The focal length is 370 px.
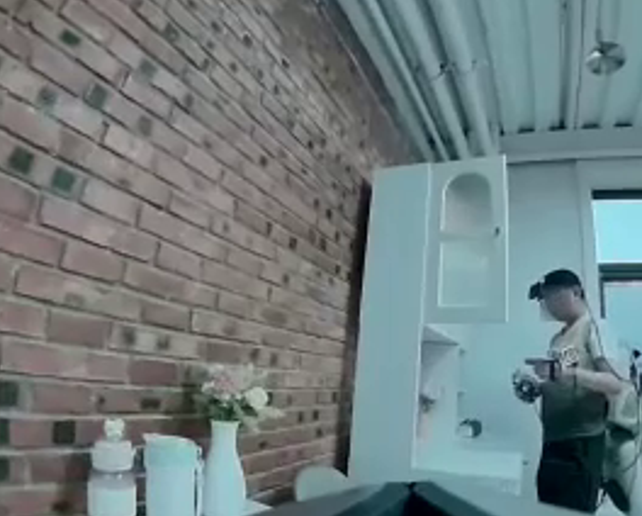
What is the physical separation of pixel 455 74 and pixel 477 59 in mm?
415

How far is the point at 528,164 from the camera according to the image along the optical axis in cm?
243.2

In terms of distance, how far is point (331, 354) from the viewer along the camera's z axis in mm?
1261

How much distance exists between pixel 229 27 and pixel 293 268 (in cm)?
68.8

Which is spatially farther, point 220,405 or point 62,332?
point 220,405

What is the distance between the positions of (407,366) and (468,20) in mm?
1778

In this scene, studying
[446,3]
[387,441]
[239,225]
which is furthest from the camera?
[446,3]

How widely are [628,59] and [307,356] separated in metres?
2.346

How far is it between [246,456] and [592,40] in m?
2.405

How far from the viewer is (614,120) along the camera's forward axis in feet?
6.537

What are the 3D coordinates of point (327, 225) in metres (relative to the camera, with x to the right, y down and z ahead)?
(0.020, -0.115, 1.291)

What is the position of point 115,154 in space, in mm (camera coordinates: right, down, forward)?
(-387, -195, 665)

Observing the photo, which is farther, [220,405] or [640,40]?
[640,40]

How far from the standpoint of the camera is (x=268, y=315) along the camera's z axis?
1.004m

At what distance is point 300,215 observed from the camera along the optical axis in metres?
1.155

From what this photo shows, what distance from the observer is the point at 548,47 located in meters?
1.687

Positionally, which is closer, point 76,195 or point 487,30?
point 76,195

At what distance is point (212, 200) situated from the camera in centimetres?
86.7

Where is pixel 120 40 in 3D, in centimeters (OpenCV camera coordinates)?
(-40.5, -42.6, 65.9)

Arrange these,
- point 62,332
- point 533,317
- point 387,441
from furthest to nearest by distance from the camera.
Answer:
point 533,317, point 387,441, point 62,332

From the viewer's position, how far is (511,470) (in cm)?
97.3

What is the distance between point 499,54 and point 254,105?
1637mm

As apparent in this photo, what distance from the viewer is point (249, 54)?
975 mm
